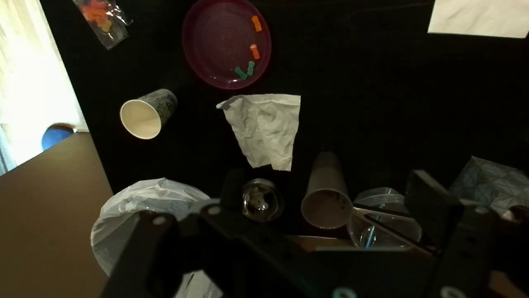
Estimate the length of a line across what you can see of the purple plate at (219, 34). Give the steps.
Physical span ≈ 18.4 cm
Opposite edges: (182, 44), (270, 44)
Span in the image = 270 − 182 = 88 px
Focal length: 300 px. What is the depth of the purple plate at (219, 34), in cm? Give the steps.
Depth = focal length × physical span ÷ span in the image = 300 × 18.4 ÷ 88 = 62.7 cm
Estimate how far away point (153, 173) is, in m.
0.83
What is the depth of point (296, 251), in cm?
8.6
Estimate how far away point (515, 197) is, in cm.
55.4
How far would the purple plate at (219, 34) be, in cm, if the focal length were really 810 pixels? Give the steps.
Depth = focal length × physical span ÷ span in the image = 810 × 18.4 ÷ 88 = 169.4 cm
